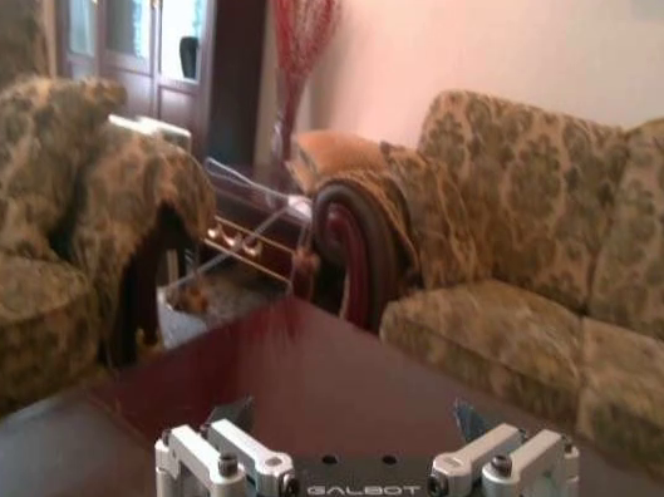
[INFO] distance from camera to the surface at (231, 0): 7.5 ft
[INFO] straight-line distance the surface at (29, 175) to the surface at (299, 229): 2.7 ft
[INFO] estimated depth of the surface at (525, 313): 4.2 ft
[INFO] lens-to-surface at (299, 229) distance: 5.0 ft
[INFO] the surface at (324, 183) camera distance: 4.4 ft
